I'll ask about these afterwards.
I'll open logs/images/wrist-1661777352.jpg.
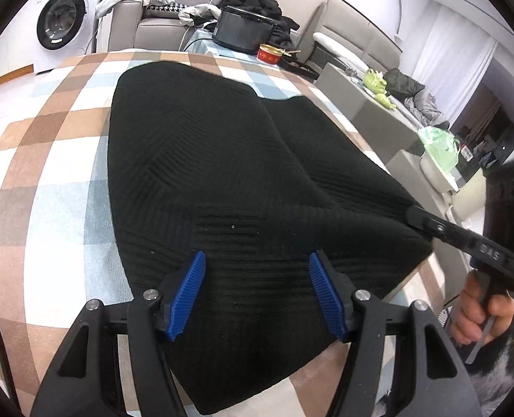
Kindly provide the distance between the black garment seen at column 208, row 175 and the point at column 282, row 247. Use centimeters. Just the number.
9
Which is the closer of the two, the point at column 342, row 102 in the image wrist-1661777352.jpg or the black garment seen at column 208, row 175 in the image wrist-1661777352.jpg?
black garment seen at column 208, row 175 in the image wrist-1661777352.jpg
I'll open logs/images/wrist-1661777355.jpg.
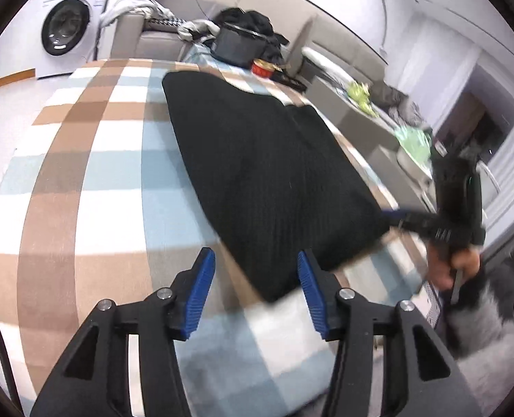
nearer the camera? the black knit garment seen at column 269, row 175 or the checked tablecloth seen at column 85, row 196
checked tablecloth
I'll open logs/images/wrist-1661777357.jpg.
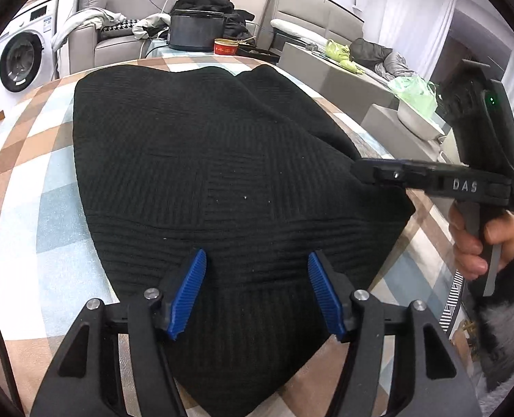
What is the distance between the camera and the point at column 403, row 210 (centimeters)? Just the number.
18
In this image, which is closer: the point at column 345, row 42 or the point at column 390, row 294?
point at column 390, row 294
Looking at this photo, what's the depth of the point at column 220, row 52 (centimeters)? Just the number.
80
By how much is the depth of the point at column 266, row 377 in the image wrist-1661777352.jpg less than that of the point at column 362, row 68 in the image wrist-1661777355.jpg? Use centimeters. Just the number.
262
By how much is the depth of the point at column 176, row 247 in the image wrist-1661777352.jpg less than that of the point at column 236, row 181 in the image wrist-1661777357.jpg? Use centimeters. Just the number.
3
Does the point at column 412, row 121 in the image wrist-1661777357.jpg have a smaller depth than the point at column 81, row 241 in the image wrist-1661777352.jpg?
No
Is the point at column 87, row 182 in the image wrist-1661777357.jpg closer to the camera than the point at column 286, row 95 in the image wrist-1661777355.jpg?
Yes
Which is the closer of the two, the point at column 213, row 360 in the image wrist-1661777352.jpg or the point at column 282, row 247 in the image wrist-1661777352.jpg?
point at column 213, row 360 in the image wrist-1661777352.jpg
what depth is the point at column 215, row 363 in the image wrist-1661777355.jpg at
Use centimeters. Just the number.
13
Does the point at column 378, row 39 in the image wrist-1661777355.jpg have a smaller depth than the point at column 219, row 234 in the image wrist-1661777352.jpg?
No
